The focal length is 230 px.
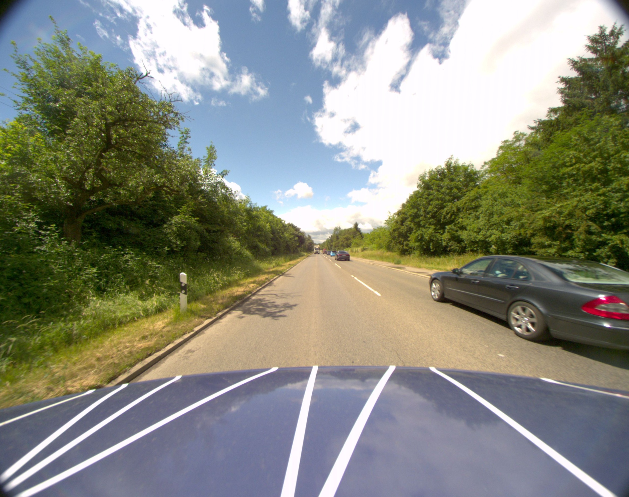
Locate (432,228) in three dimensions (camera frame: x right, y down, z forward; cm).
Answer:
(1132, -188, 2182)

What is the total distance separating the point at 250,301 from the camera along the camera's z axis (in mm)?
7576

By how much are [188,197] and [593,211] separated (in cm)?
1930

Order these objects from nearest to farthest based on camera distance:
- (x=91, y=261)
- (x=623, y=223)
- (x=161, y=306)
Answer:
(x=161, y=306) < (x=91, y=261) < (x=623, y=223)

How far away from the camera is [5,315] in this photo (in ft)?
15.1

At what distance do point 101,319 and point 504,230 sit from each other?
71.7 feet

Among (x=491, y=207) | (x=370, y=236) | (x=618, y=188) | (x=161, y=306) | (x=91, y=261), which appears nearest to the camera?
(x=161, y=306)

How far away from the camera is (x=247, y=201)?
76.9ft

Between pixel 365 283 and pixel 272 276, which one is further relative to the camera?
pixel 272 276

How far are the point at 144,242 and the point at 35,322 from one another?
5787mm

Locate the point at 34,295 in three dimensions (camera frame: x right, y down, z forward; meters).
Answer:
(-6.38, 1.06, 5.22)

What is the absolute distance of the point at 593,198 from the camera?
969 centimetres

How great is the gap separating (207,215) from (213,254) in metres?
2.81

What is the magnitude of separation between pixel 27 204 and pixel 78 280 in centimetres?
475

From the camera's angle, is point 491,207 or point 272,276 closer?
point 272,276

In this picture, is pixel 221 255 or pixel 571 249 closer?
pixel 571 249

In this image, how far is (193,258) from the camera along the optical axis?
507 inches

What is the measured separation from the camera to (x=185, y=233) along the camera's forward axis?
37.6 feet

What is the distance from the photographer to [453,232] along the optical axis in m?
19.7

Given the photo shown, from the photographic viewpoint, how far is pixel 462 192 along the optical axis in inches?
850

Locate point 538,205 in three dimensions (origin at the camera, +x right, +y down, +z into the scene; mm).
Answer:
(12268, -2363, 12443)

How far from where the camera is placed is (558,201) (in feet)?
39.3

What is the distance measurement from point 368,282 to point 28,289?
436 inches
